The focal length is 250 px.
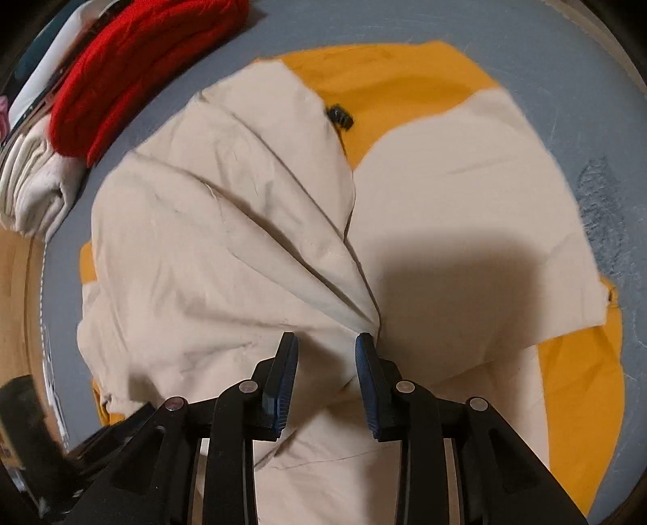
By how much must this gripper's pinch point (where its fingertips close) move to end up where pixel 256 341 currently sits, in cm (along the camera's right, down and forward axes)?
(-3.8, 0.1, 0.0)

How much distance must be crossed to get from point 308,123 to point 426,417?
0.17 meters

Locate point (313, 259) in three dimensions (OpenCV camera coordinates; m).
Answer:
(-0.005, -0.007, 0.126)

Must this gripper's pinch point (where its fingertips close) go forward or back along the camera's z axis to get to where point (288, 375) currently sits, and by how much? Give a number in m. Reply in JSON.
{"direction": "back", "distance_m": 0.036}

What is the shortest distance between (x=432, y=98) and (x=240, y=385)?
192 mm

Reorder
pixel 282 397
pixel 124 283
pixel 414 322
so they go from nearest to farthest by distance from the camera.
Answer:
pixel 282 397, pixel 414 322, pixel 124 283

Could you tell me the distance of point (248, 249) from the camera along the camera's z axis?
0.428 feet

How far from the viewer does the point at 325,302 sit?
121 millimetres

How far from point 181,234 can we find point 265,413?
0.14m

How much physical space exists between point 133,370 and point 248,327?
0.460 ft

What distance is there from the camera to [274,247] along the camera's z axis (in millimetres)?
126

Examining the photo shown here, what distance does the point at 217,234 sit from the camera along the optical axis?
0.466 feet

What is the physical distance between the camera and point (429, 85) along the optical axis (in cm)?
12.5

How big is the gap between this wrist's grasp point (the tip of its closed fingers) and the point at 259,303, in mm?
42

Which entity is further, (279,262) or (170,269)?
(170,269)

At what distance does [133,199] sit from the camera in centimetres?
17.8

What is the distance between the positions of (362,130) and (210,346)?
165mm

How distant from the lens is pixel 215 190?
14.5 cm

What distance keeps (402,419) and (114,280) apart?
259mm

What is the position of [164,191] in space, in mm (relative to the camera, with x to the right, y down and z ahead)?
(-128, -66, 162)

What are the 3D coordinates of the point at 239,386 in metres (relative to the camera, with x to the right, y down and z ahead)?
(-0.030, 0.040, 0.078)

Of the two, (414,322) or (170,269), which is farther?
(170,269)

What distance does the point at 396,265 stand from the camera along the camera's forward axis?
12.4 cm

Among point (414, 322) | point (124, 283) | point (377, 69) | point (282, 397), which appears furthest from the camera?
point (124, 283)

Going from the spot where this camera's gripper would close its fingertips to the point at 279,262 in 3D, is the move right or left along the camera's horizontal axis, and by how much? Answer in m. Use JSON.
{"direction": "left", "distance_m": 0.024}

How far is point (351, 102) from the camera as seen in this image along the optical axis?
143 millimetres
